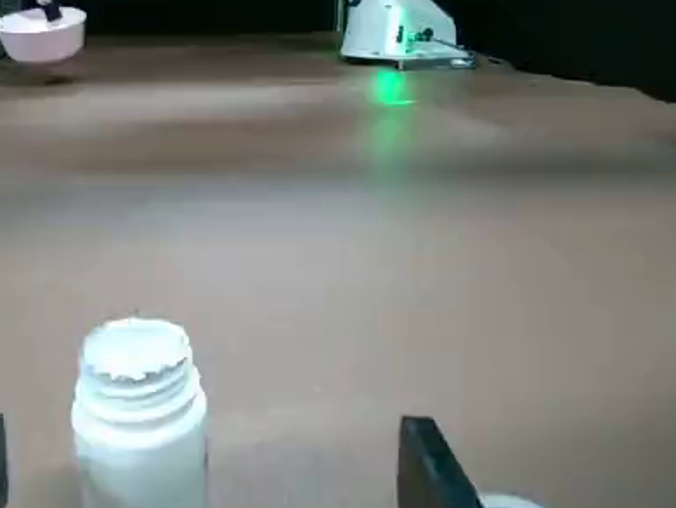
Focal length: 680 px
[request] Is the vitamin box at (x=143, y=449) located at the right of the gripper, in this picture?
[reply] No.
